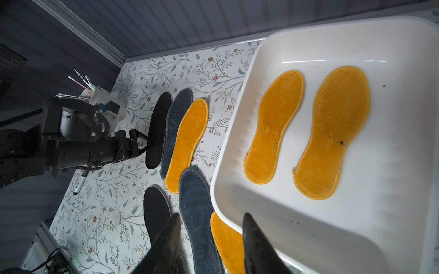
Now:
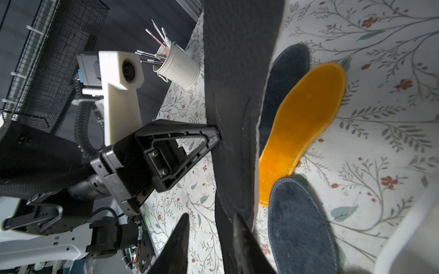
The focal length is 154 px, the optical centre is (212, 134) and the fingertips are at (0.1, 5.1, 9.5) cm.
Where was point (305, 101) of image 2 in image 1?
[191, 120]
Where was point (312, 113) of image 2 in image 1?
[195, 127]
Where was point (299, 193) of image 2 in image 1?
[193, 175]
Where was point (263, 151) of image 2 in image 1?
[172, 157]
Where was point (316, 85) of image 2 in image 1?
[195, 111]
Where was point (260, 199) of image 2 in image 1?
[174, 190]
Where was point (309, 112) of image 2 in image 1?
[193, 126]
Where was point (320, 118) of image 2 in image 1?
[199, 129]
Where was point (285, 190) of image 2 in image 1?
[186, 176]
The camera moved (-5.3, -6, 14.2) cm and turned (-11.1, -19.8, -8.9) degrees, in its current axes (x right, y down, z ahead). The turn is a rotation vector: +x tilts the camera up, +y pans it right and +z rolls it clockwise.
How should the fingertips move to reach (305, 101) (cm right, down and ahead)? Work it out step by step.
Match in image 1: (191, 120)
Lens distortion: small
Without the rotation = (191, 120) rotated by (11.1, 19.8, 8.9) degrees = (250, 89)
Disparity in x = 250 - 305 = -55 px
Pixels from centre = 250 - 212 = 38 px
Depth = (focal length * move right - pixels from centre * move ahead) / disparity = (154 * (-5.3) - 38 * 14.2) / (-55) = (-816.2 - 539.6) / (-55) = -1355.8 / (-55) = 24.7 cm
Right of the camera: about 15.0 cm
Down from the camera: about -5.0 cm
From the fingertips = (right, down, depth) - fingertips = (15.0, -5.0, 24.7) - (0.1, 5.1, 9.5) = (14.9, -10.1, 15.2) cm
Between the fingers? no
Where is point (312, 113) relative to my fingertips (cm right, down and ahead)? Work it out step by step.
Match in image 1: (195, 127)
Lens distortion: small
Without the rotation = (195, 127) rotated by (11.1, 19.8, 8.9) degrees = (253, 97)
Disparity in x = 253 - 312 = -59 px
Pixels from centre = 253 - 212 = 41 px
Depth = (focal length * move right - pixels from centre * move ahead) / disparity = (154 * (-5.3) - 41 * 14.2) / (-59) = (-816.2 - 582.2) / (-59) = -1398.4 / (-59) = 23.7 cm
Right of the camera: about 15.5 cm
Down from the camera: about -3.0 cm
From the fingertips = (right, down, depth) - fingertips = (15.5, -3.0, 23.7) - (0.1, 5.1, 9.5) = (15.4, -8.1, 14.2) cm
Between the fingers? no
